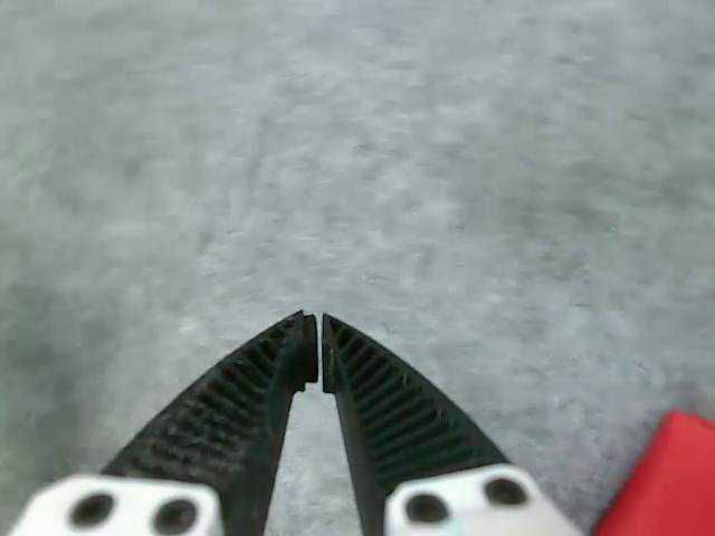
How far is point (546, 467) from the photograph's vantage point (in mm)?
203

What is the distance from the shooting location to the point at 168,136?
0.684ft

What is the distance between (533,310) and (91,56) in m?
0.209

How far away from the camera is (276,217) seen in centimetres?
20.4

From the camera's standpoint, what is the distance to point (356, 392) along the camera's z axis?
105mm

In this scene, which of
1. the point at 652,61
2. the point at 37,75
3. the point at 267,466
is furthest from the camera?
the point at 37,75

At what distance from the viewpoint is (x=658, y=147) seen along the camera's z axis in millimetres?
183

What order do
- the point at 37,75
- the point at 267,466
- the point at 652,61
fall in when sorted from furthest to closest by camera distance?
the point at 37,75 → the point at 652,61 → the point at 267,466

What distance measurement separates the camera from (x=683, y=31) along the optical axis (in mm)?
178

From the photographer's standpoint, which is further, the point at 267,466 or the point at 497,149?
the point at 497,149

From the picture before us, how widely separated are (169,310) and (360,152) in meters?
0.104

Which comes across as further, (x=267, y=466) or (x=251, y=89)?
(x=251, y=89)

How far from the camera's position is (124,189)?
0.212 meters

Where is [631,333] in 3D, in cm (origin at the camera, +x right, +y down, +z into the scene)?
(10.6, 2.8, 19.3)

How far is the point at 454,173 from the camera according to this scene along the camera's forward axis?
0.635 feet

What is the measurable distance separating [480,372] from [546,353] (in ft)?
0.086

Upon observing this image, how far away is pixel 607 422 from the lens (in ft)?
0.650

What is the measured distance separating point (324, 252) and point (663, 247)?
12.6 cm

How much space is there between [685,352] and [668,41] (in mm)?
113

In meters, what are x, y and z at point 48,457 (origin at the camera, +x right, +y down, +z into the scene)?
(-0.140, 0.092, 0.236)

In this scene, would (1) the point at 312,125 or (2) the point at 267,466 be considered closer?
(2) the point at 267,466

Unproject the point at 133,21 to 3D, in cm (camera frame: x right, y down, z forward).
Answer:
(-8.9, -9.8, 20.9)

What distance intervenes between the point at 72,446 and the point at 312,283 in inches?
5.44
